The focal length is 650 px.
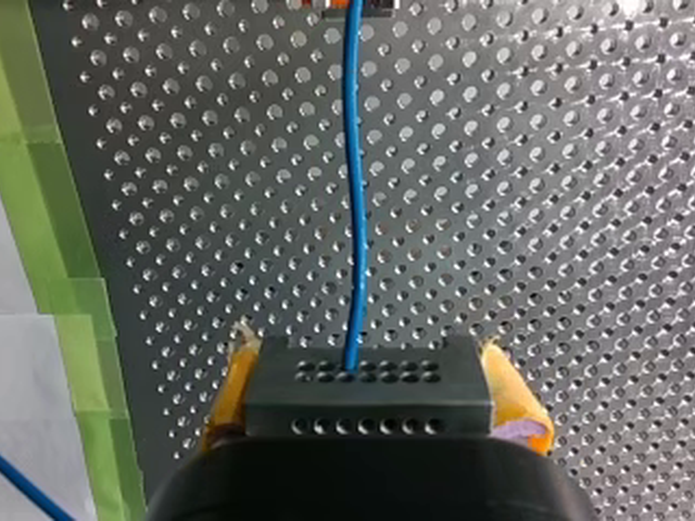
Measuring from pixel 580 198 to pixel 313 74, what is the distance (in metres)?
0.186

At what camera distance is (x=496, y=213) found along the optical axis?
426 mm

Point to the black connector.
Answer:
(368, 389)

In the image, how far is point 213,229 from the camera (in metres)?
0.437

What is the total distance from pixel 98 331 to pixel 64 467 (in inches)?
5.14

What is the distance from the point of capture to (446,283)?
445 millimetres

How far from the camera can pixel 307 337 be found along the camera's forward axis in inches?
18.30

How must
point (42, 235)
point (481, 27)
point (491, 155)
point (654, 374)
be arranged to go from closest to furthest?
1. point (481, 27)
2. point (491, 155)
3. point (42, 235)
4. point (654, 374)

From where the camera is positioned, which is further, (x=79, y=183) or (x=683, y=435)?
(x=683, y=435)

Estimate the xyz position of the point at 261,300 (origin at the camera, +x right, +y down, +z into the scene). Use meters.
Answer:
(-0.059, 0.028, 0.452)

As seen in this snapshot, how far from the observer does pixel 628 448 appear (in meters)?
0.492

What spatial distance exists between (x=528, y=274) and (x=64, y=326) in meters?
0.325

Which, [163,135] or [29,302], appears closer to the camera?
[163,135]

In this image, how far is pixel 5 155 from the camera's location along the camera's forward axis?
0.420 metres

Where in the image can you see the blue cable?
(357, 196)

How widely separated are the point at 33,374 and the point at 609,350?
41.6 centimetres

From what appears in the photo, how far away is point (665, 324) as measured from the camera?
1.484 ft

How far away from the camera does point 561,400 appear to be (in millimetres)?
477

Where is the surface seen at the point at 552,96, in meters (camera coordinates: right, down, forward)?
(0.124, -0.099, 0.397)
